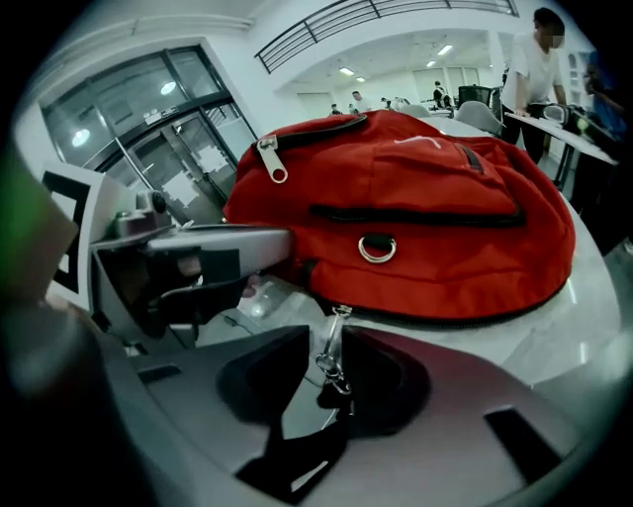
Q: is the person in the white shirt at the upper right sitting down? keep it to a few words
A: No, they're standing
Q: Is the separation between the spot at pixel 444,169 and the camera under 200 mm?
A: yes
Q: Depth ordering question: the spot at pixel 412,316 in front of the spot at pixel 218,181 relative to the camera?
A: yes
Q: Measured from the camera, is the spot at pixel 414,317 farther than the spot at 424,229?
A: no
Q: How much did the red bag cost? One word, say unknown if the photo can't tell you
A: Unknown
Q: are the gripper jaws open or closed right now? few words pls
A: Looks open
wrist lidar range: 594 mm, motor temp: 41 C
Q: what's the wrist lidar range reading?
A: The wrist lidar range reads 594 mm.
